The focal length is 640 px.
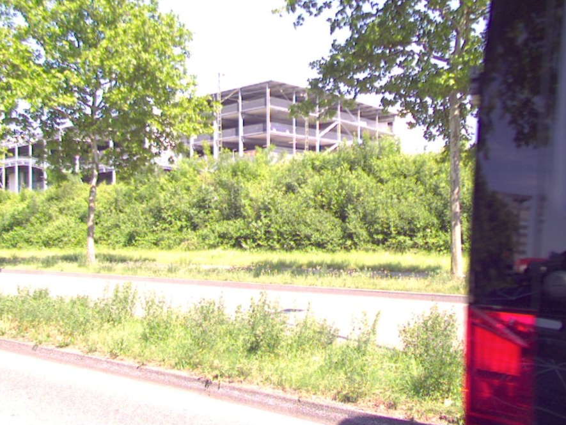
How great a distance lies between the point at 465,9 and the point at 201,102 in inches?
878

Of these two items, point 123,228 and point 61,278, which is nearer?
point 61,278

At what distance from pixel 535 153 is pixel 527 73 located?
18 cm

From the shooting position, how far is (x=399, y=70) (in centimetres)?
173

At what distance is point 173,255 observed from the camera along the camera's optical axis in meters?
35.3

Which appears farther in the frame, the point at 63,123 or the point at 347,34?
the point at 63,123

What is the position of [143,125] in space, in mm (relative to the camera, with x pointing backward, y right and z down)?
(-23698, -5222, -3162)

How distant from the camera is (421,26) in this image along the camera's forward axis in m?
1.72

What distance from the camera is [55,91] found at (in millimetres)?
22100

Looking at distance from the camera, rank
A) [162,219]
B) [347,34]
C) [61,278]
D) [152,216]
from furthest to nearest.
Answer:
[152,216]
[162,219]
[61,278]
[347,34]

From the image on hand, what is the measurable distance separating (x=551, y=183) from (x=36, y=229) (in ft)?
168

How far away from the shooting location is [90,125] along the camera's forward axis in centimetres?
2427

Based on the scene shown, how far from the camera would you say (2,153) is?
1454 inches

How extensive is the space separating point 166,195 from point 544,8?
39.7 metres

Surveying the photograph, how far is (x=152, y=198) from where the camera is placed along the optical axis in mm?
45977

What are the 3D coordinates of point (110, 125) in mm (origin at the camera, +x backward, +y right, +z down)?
(-23692, -6453, -3125)

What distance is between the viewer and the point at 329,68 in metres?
1.89

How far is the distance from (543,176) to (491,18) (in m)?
0.40

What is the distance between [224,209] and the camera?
127 ft

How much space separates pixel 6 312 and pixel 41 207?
48.1m

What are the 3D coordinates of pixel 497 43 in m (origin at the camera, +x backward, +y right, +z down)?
(-1.56, 0.52, -0.40)

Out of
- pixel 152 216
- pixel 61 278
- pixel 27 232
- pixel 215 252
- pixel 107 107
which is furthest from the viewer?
pixel 27 232

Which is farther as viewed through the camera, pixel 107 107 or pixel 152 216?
pixel 152 216
